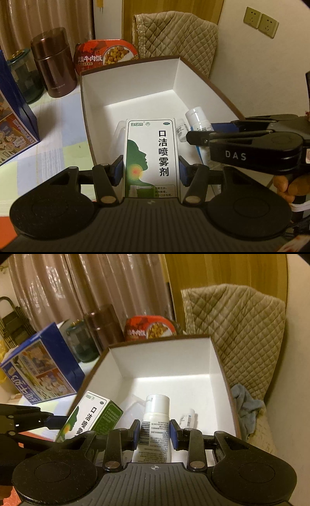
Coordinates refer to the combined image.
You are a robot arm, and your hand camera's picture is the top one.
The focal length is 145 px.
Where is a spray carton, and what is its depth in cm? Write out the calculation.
Location: (152, 157)
Edges: (123, 159), (178, 157)
Apparent size = √((178 - 123)² + (159 - 157)²) = 55 px
True size ≈ 5.1 cm
Depth = focal length × true size / apparent size = 145 × 5.1 / 55 = 13.4 cm
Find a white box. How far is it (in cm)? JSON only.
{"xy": [135, 85], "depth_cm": 34.9}
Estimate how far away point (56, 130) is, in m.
0.302
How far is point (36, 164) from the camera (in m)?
0.242
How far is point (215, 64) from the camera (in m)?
0.706
